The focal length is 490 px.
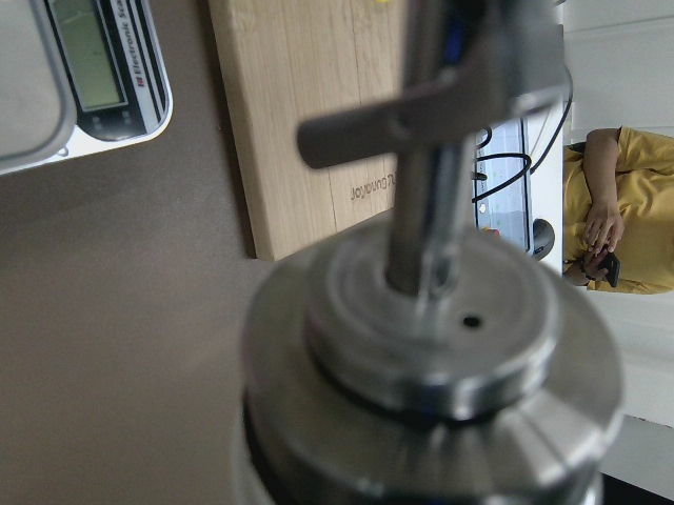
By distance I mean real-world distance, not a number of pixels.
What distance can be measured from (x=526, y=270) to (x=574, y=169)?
59.63 inches

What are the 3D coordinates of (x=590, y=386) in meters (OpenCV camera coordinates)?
(0.063, 0.034, 0.122)

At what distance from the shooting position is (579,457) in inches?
4.34

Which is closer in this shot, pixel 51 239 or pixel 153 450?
pixel 51 239

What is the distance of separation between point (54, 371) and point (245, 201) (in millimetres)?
140

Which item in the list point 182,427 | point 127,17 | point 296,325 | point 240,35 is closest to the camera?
point 296,325

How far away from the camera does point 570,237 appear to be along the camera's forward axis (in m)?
1.412

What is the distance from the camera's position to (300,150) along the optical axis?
4.89 inches

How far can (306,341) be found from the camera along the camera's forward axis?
0.407 feet

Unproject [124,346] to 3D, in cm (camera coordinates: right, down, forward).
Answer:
(-11.3, 5.1, 25.8)

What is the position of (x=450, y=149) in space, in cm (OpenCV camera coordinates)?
(2.4, -2.2, 10.5)

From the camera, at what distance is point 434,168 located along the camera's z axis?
0.107 m

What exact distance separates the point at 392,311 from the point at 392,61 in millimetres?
306

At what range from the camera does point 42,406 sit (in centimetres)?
23.0

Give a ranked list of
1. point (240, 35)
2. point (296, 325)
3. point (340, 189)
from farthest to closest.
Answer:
point (340, 189), point (240, 35), point (296, 325)

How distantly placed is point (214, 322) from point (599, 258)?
4.401 feet

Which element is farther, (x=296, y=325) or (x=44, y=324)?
(x=44, y=324)

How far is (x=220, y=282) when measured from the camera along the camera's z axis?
0.301 meters

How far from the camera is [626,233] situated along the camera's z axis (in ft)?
4.716

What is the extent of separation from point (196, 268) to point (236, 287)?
0.033 meters

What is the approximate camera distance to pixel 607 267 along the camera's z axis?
1.339 meters

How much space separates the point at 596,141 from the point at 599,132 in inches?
1.57
